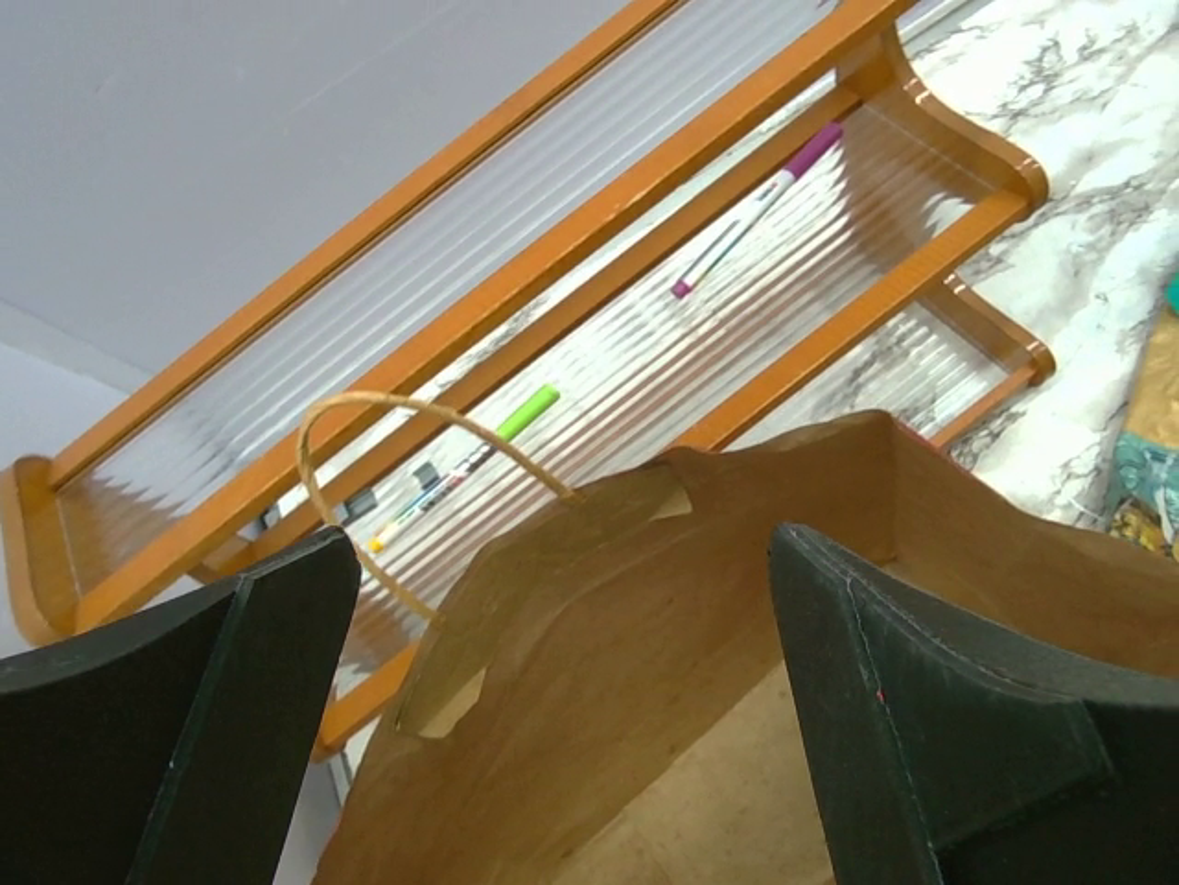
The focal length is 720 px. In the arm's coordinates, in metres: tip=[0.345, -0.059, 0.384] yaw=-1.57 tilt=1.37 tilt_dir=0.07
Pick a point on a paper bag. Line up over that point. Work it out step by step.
Paper bag: at (608, 683)
Going straight down, the gripper lands at: (769, 733)
Offset right in the image: about -0.071 m
Offset up in the image: about 0.018 m
Image right, in the arm's axes = (cos(yaw), sin(yaw)) = (cos(-1.57), sin(-1.57)) = (0.001, -1.000)
Image up, in the arm's axes = (-sin(yaw), cos(yaw)) = (1.000, 0.001)
Move = offset right * image right + offset up * image up = -0.071 * (0.001, -1.000) + 0.018 * (1.000, 0.001) = (0.018, 0.071) m
Goal = tip + move = (0.345, -0.059) + (0.018, 0.071) = (0.363, 0.012) m
Length of the move = sqrt(0.018^2 + 0.071^2) = 0.073 m
Already lined up (within 0.02 m)? 0.073 >= 0.02, so no
